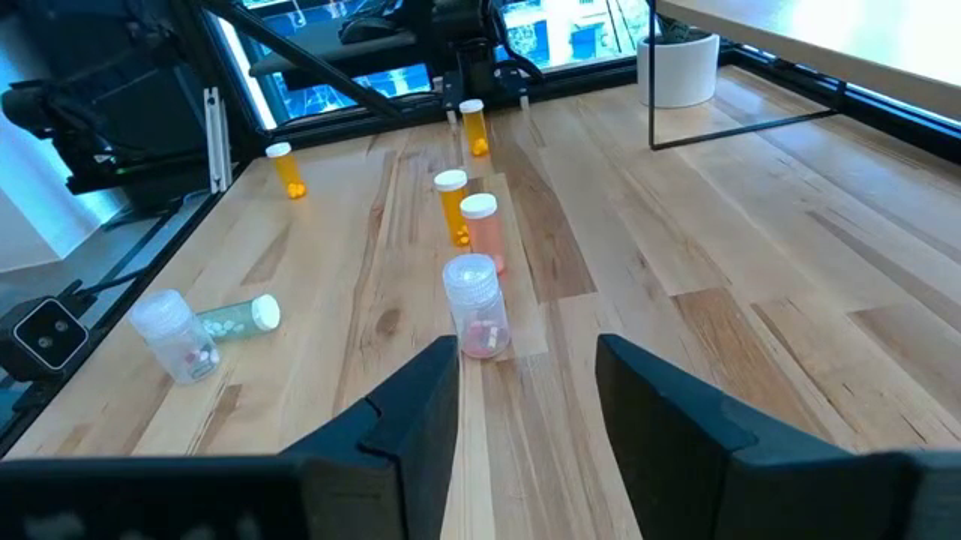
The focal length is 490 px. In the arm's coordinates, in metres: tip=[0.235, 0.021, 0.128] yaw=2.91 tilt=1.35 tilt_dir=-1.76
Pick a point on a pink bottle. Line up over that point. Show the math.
Pink bottle: pixel (478, 207)
Spot straight below the gripper: below the picture
Gap right in the picture ≈ -0.033 m
Gap up in the picture ≈ 0.232 m
Picture right, in the arm's axes = (cos(yaw), sin(yaw)) = (cos(2.91), sin(2.91)) = (-0.973, 0.230)
Picture up, in the arm's axes = (-sin(yaw), cos(yaw)) = (-0.230, -0.973)
Move = gap right * picture right + gap up * picture up = -0.033 * (-0.973, 0.230) + 0.232 * (-0.230, -0.973) = (-0.021, -0.233) m
Goal = tip + move = (0.235, 0.021) + (-0.021, -0.233) = (0.214, -0.212) m
Length of the move = sqrt((-0.021)^2 + (-0.233)^2) = 0.234 m
Lined up before the move (within 0.02 m)? 0.234 >= 0.02, so no
